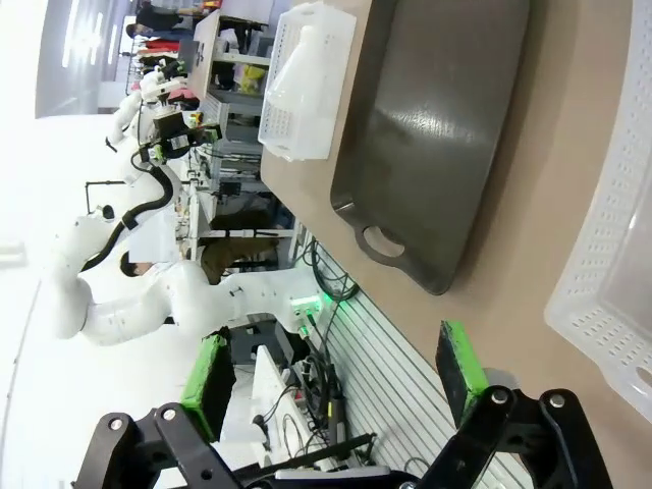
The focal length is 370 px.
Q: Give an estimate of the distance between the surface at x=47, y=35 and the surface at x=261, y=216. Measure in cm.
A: Looks like 377.2 cm.
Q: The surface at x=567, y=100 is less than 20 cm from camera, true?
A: No.
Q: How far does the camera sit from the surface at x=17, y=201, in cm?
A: Roughly 330.4 cm from the viewpoint.
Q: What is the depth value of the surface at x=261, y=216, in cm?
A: It's 289.9 cm away.
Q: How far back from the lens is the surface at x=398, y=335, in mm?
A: 715 mm or so.
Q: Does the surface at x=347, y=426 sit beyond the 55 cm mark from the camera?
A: Yes.
